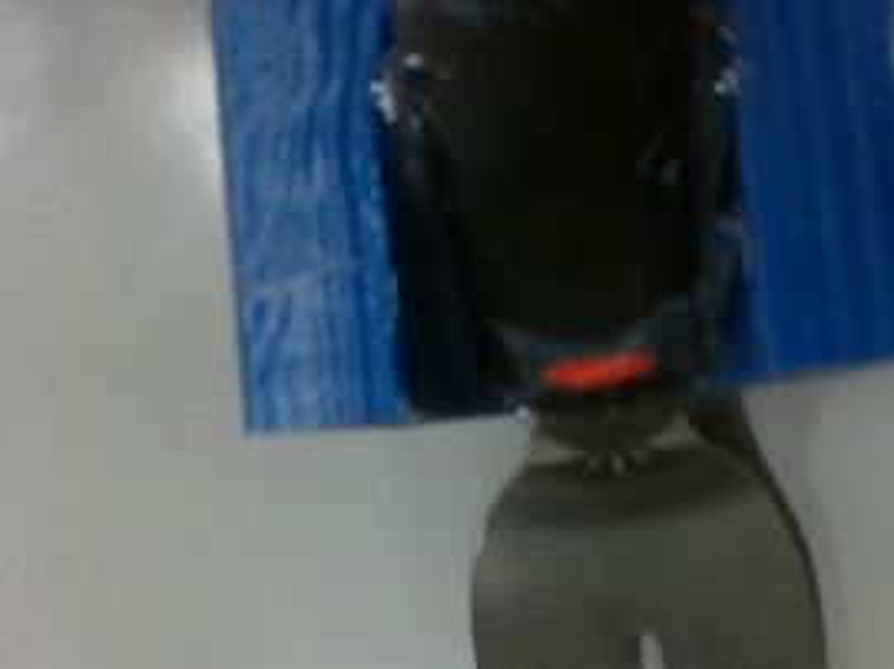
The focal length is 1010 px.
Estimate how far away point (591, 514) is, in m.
0.12
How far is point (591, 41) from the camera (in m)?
0.07
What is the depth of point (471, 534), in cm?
12.7
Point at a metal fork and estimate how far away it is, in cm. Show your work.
Pixel: (630, 531)
Edges: (476, 612), (817, 591)
Apparent size = √((817 - 476)² + (612 - 591)²) = 342 px
Physical size ≈ 4.2 cm
Depth = focal length × physical size / apparent size = 1010 × 4.2 / 342 = 12.4 cm
